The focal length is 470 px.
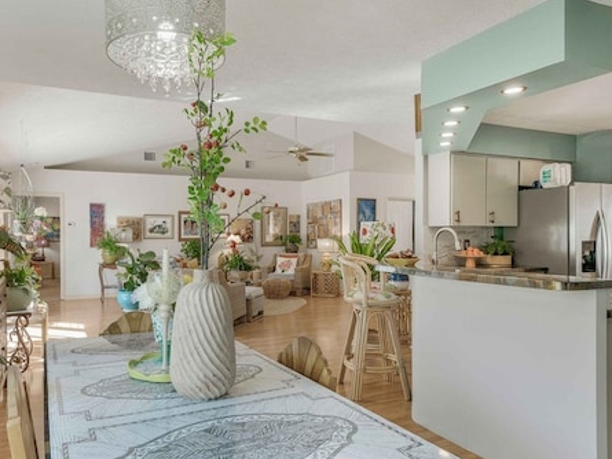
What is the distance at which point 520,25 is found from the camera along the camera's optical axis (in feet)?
8.58

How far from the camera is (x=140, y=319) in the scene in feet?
8.23

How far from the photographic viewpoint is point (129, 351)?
6.72 feet

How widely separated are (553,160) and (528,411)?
4.11 meters

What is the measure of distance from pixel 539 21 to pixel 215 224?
2.15m

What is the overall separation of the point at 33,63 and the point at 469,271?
3.09 metres

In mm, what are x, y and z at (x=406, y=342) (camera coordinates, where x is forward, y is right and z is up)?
(5342, 1071, -1232)

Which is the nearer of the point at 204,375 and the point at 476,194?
the point at 204,375

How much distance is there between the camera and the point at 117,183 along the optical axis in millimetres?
9321

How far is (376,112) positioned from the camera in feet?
15.4

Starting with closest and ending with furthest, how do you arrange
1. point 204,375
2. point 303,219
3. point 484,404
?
point 204,375 < point 484,404 < point 303,219

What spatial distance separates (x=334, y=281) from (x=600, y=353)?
24.1ft

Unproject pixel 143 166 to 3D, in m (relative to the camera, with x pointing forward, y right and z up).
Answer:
(9.72, -3.48, 1.34)

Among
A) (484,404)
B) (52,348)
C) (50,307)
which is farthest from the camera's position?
(50,307)

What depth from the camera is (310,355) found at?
1.90m

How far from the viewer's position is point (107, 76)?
328cm

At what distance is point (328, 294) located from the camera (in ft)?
31.7

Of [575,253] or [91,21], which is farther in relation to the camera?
[575,253]

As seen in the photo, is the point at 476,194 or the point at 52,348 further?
the point at 476,194

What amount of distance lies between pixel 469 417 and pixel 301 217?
28.1 feet

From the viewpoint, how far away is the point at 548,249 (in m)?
5.29

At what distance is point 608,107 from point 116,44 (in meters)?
4.57

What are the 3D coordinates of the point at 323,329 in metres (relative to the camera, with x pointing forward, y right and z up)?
(6.38, 0.21, -1.32)
